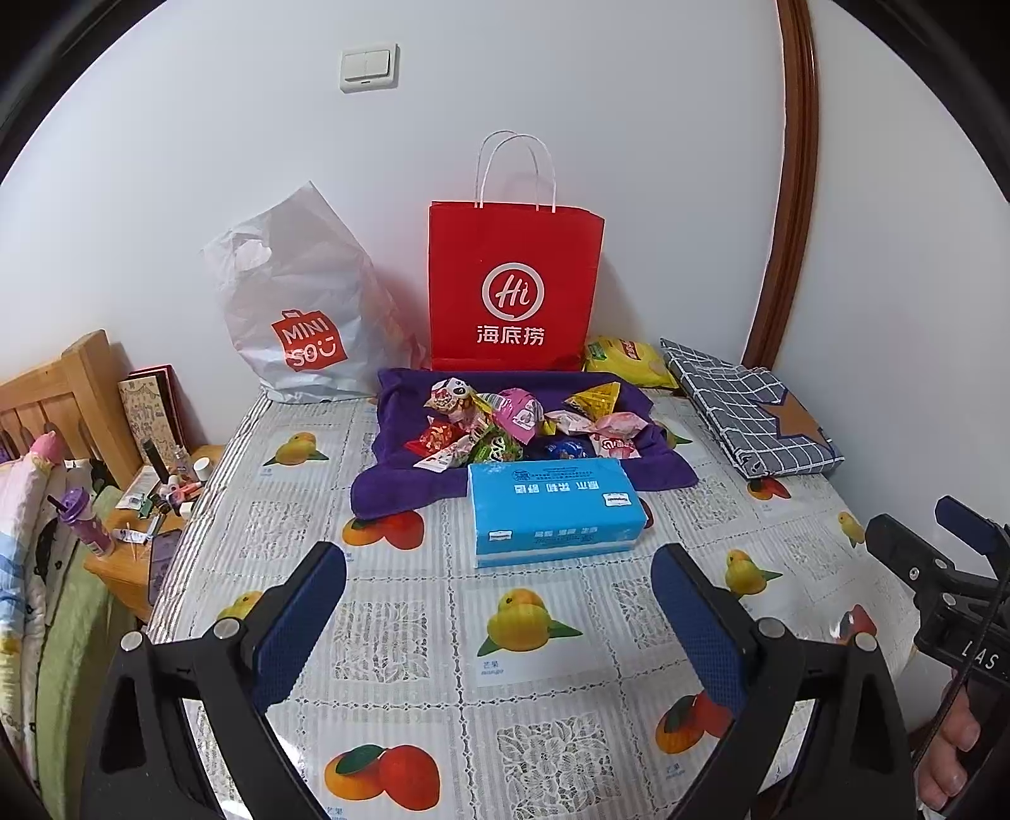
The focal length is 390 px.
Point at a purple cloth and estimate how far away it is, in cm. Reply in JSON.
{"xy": [392, 486], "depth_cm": 37.5}
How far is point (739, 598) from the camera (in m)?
0.307
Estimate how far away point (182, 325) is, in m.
0.548
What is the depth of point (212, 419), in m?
0.680
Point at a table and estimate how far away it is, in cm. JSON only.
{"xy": [537, 694], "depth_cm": 24.6}
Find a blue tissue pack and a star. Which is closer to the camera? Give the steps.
Blue tissue pack: pixel (552, 511), depth ≈ 32.4 cm
Star: pixel (798, 417), depth ≈ 54.8 cm
Compare the depths: 32.4 < 54.8
Closer: blue tissue pack
